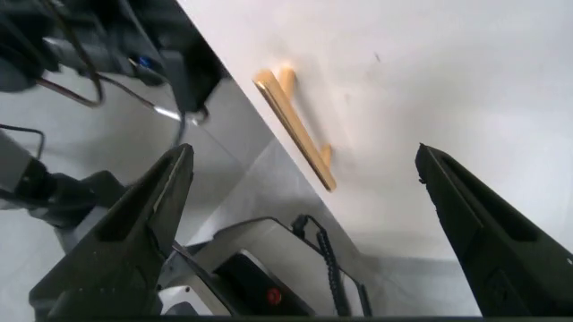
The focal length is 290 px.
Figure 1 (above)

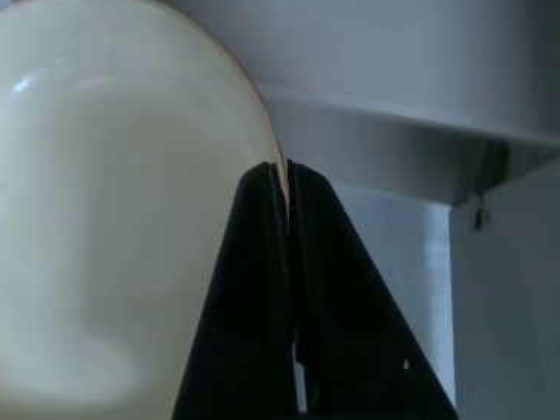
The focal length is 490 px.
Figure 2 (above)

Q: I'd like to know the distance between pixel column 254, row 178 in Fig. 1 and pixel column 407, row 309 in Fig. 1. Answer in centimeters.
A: About 57.9 cm
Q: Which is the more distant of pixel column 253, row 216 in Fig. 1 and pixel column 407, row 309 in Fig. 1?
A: Pixel column 253, row 216 in Fig. 1
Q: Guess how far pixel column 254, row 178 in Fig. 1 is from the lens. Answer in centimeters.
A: About 99.9 cm
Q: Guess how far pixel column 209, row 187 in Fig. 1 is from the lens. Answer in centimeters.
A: About 94.7 cm
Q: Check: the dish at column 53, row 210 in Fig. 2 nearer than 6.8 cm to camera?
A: No
